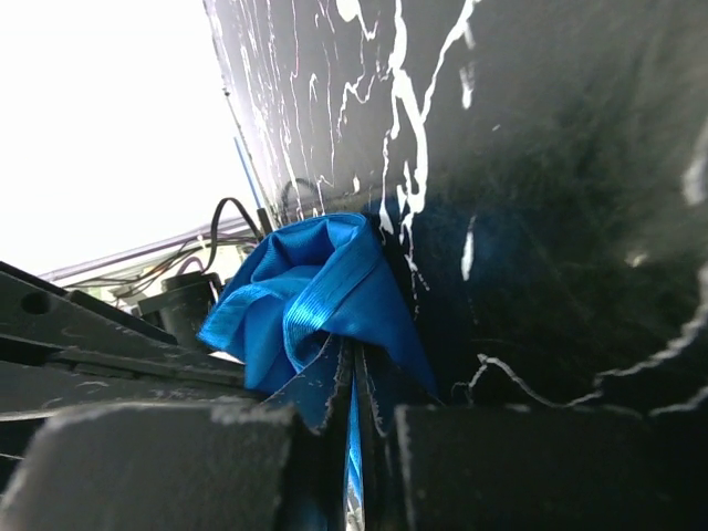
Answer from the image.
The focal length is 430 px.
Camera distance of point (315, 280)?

109 millimetres

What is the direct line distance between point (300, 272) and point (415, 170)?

69 millimetres

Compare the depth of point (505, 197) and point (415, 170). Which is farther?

point (415, 170)

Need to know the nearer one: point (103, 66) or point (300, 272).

point (300, 272)

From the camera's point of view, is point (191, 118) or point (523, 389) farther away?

point (191, 118)

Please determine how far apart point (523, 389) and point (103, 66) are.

619 millimetres

